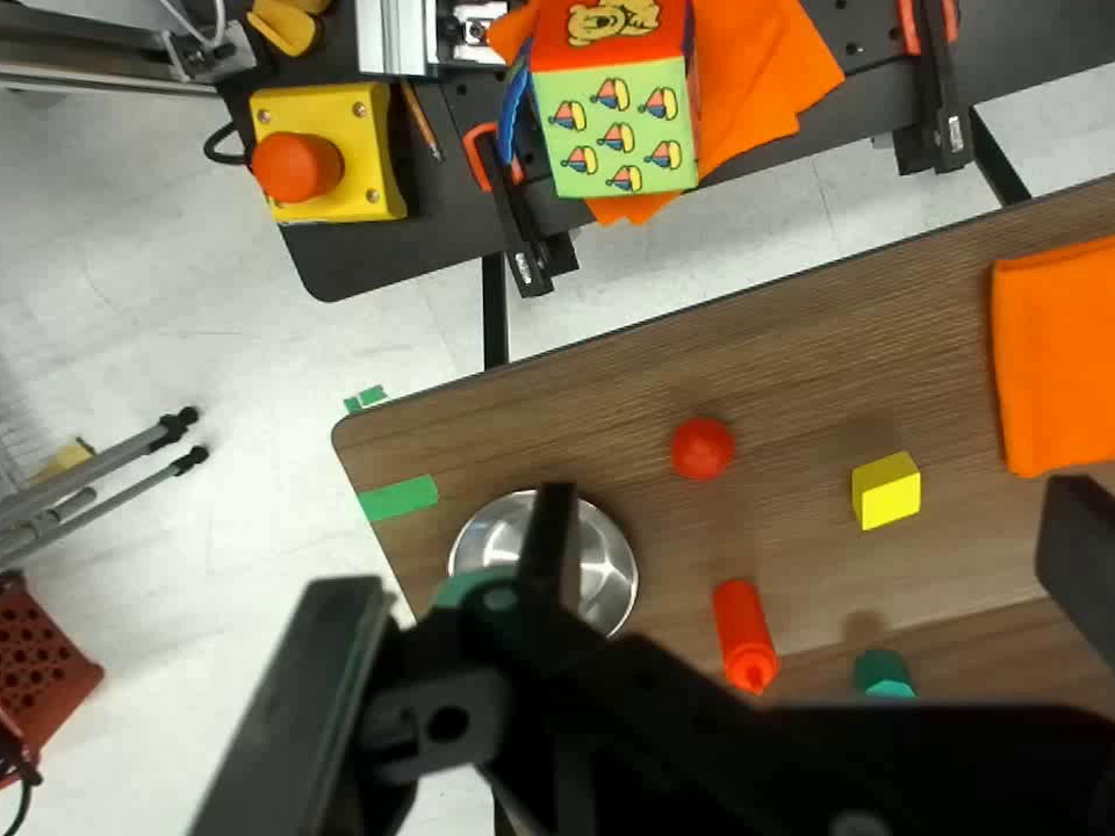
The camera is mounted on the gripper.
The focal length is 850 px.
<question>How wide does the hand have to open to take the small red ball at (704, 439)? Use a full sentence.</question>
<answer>The physical width of the small red ball at (704, 439) comes out to 4.3 centimetres.</answer>
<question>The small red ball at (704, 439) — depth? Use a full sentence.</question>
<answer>The small red ball at (704, 439) has a depth from the camera of 57.7 centimetres.</answer>
